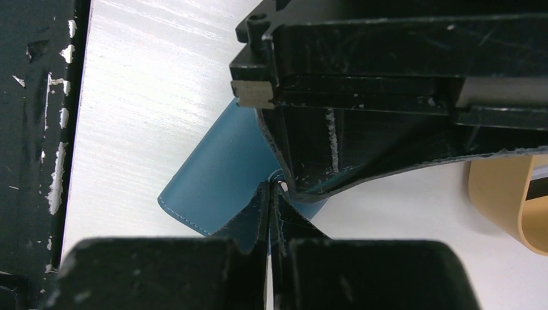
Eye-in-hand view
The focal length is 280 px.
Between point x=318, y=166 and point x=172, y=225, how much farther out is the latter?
6.0 cm
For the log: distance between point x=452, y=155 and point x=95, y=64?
16.3 cm
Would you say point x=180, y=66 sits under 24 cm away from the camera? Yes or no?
yes
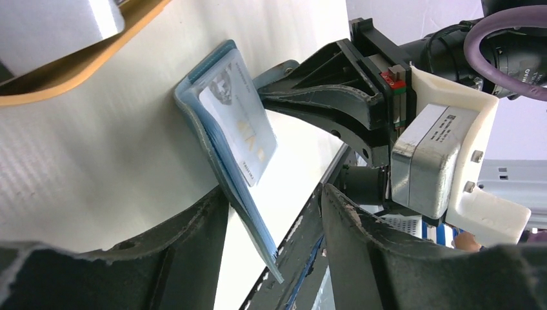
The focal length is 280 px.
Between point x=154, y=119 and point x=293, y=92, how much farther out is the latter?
6.3 cm
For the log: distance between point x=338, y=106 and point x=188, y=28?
11.5 cm
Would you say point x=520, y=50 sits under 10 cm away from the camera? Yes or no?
no
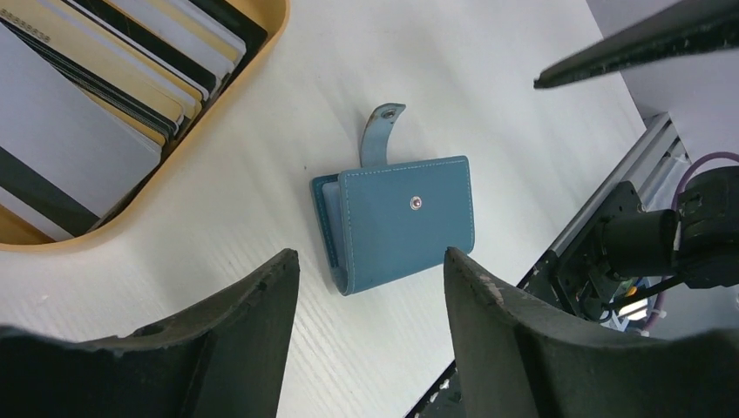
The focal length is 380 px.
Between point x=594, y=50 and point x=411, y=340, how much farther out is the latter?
12.8 cm
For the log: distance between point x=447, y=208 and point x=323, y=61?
13.5 cm
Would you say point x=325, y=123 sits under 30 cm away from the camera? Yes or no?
yes
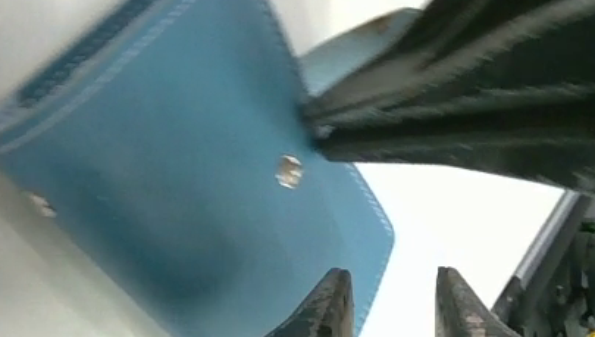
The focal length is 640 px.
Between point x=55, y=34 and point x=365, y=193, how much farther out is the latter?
4.2 cm
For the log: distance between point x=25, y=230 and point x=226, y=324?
4.8 cm
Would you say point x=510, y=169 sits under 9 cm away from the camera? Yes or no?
no
